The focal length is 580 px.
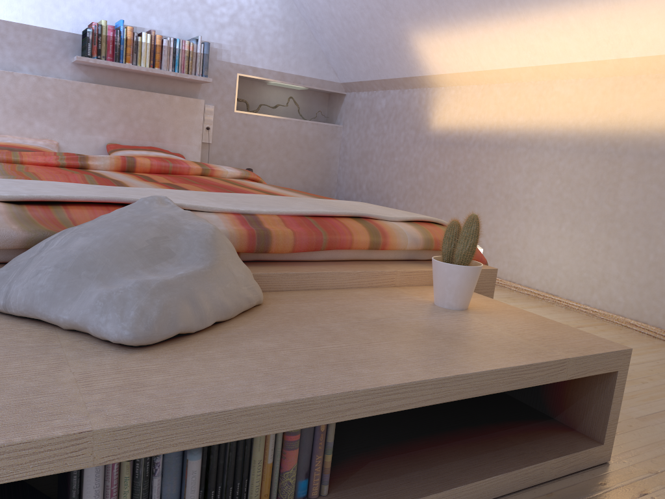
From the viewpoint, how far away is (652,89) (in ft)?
9.12

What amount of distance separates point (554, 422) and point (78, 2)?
3.90m

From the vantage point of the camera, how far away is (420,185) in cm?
422

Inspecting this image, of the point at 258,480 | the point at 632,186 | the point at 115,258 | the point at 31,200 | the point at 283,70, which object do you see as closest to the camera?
the point at 258,480

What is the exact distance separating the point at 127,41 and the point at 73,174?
6.54 ft

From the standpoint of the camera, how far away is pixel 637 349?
2511 millimetres

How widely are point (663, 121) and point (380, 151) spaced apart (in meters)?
2.25

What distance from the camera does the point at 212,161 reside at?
4.56 meters

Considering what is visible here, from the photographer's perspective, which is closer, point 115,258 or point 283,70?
point 115,258

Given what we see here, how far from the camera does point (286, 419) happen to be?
36.3 inches

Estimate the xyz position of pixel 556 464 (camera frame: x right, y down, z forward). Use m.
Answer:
(0.53, 0.50, 1.35)

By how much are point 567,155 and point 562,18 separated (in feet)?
2.34

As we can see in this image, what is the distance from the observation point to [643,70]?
2.80 meters

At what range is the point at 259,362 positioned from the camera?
1.07 m

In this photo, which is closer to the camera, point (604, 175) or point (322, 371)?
point (322, 371)

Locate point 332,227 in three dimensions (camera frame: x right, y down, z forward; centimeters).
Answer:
(0, -7, 181)

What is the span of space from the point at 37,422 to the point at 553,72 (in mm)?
3181

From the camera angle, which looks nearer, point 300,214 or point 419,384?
point 419,384

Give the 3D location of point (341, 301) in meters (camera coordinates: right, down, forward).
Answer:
(0.02, 0.14, 1.58)

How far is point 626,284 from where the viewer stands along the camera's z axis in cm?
289

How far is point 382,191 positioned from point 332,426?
12.0 feet

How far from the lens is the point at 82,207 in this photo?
1512 millimetres

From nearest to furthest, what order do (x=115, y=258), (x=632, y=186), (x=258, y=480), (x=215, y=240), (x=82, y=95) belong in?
(x=258, y=480), (x=115, y=258), (x=215, y=240), (x=632, y=186), (x=82, y=95)
